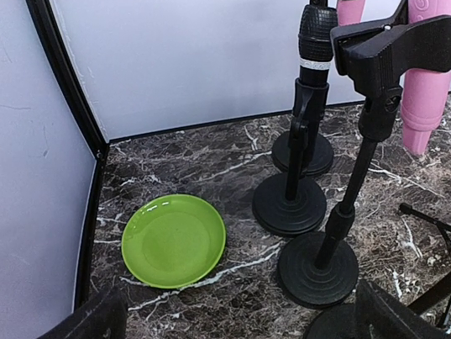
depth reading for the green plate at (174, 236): 39.7 cm.
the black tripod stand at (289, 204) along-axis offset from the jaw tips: 27.9 cm.
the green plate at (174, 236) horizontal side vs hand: Left.
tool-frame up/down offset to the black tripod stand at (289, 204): Down by 14.8 cm.
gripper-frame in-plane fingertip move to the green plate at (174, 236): Left by 8.8 cm; down by 18.6 cm.
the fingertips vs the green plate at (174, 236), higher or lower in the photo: Lower.
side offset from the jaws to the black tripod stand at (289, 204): Right by 7.7 cm.
